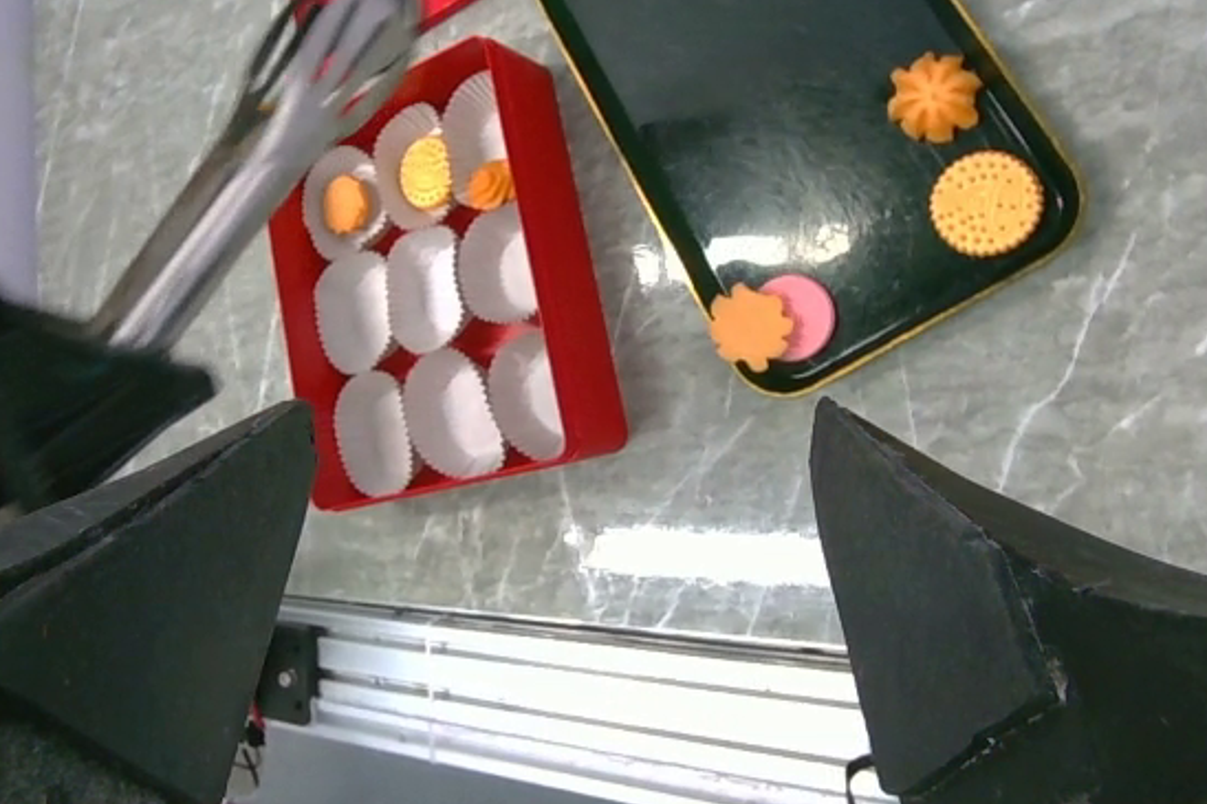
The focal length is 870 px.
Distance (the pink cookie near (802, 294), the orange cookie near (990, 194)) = 10 centimeters.
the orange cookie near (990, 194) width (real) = 5 centimeters.
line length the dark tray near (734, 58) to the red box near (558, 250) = 14 centimeters.
